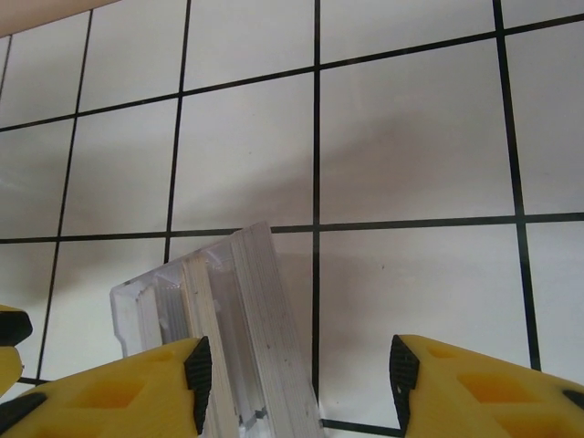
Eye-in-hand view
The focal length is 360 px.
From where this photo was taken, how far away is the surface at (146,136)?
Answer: Approximately 25.7 cm.
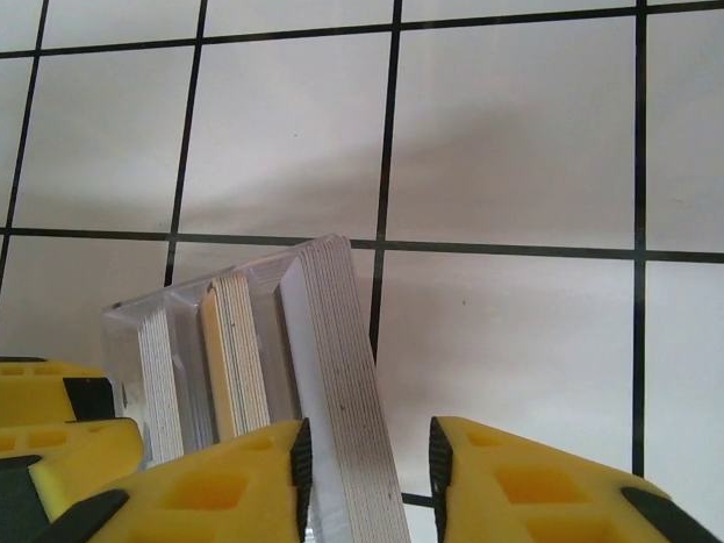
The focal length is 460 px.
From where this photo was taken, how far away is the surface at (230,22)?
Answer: Approximately 22.6 cm.
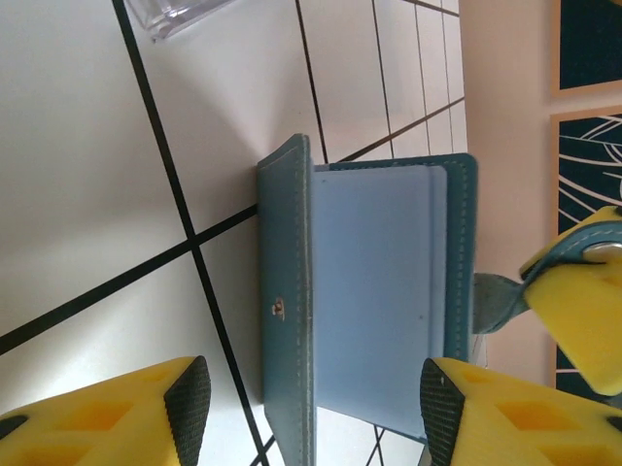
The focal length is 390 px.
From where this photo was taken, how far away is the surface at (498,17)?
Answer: Approximately 50.7 cm.
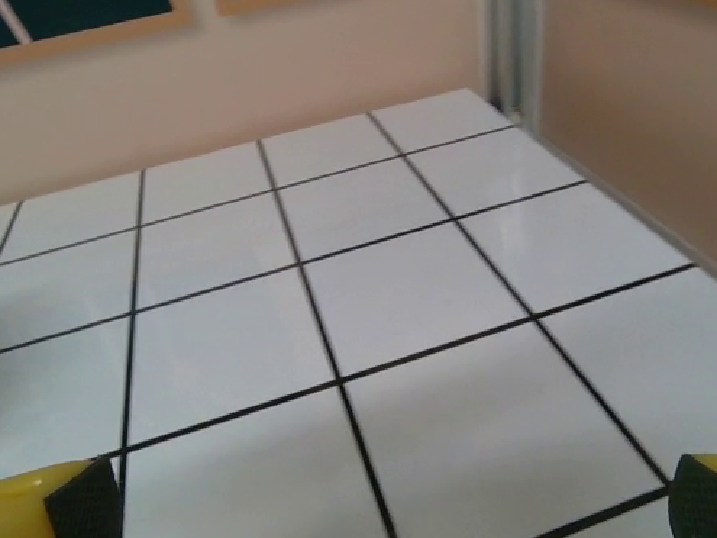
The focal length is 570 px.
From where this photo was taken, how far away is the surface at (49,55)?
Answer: Approximately 43.7 cm.
